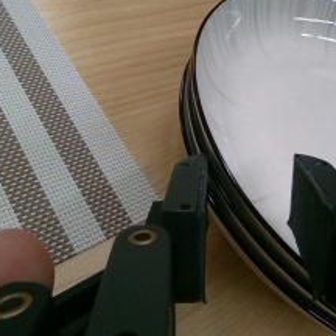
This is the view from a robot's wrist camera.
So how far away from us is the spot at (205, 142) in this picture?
96 millimetres
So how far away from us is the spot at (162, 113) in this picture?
169 millimetres
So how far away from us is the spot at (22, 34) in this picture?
174 millimetres
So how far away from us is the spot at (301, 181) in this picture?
84 millimetres
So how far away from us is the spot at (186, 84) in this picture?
118 millimetres
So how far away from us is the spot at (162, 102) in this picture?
173 millimetres
